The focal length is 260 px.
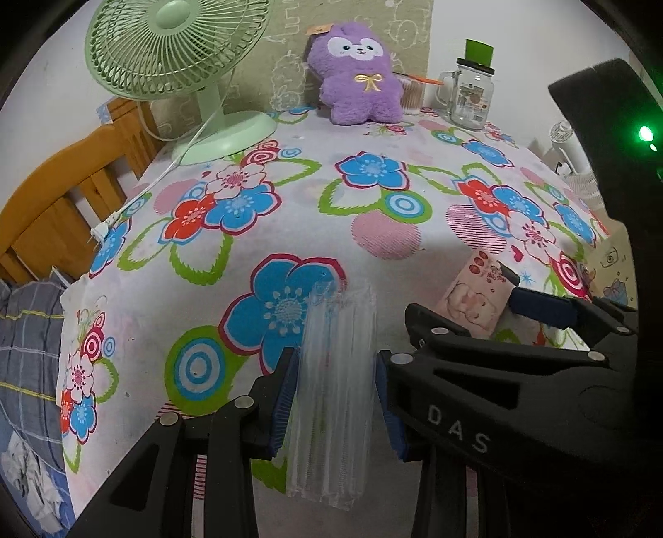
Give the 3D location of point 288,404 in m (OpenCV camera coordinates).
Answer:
(-0.018, 0.045, 0.091)

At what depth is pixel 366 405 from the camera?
108mm

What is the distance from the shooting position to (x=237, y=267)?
17.3 centimetres

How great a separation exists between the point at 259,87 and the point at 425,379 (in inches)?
20.22

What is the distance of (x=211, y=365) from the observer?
0.434 feet

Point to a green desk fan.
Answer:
(178, 54)

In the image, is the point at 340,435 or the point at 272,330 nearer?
the point at 340,435

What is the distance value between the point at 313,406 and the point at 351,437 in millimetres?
23

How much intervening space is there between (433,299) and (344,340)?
0.221 ft

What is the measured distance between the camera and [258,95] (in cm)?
35.9

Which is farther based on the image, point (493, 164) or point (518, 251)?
point (493, 164)

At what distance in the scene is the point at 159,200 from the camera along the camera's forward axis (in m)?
0.232

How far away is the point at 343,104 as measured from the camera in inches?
11.92

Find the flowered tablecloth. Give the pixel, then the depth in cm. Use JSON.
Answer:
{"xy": [269, 215], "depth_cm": 20.4}

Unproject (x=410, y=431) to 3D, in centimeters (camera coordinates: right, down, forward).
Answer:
(2.3, 4.3, 6.5)

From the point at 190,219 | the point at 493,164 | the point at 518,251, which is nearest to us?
the point at 518,251

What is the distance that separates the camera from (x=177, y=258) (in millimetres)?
179

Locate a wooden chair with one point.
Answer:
(62, 198)

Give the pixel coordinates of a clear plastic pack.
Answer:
(331,392)

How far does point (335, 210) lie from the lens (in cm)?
20.6

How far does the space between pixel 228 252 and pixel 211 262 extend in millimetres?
15
